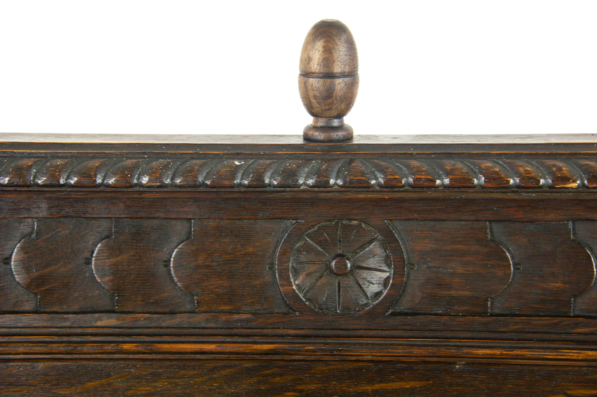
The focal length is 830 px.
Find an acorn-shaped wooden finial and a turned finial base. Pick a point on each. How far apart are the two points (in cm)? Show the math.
Acorn-shaped wooden finial: pixel (328, 80), depth ≈ 56.7 cm
Turned finial base: pixel (328, 130), depth ≈ 59.3 cm
Gap across the image ≈ 3.2 cm
Depth gap = 59.3 - 56.7 = 2.6 cm
Distance = √(gap across the image² + depth gap²) = √(3.2² + 2.6²) = 4.1 cm
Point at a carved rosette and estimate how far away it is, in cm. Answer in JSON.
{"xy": [341, 267], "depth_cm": 57.2}
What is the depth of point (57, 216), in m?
0.577
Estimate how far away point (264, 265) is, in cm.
58.2
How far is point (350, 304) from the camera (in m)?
0.582
